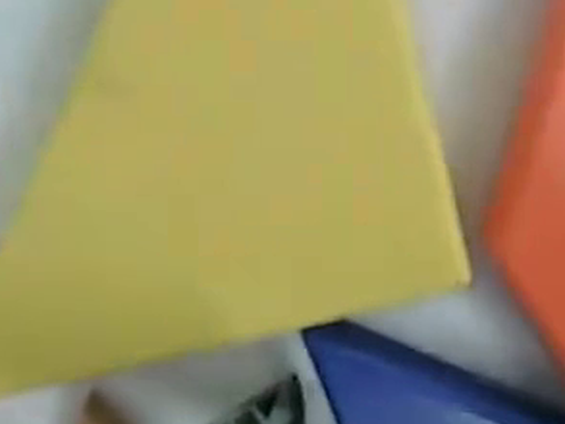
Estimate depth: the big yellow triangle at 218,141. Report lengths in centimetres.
9.3 cm

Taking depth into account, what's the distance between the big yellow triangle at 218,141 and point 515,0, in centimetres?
3.5 cm

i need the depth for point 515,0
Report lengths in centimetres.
9.4 cm

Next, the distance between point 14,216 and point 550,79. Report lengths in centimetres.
5.9 cm

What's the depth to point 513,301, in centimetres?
10.7 cm

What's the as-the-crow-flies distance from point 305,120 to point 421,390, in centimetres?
3.5 cm

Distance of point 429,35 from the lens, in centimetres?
9.6 cm

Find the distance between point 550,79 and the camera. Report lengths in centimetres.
8.8 cm

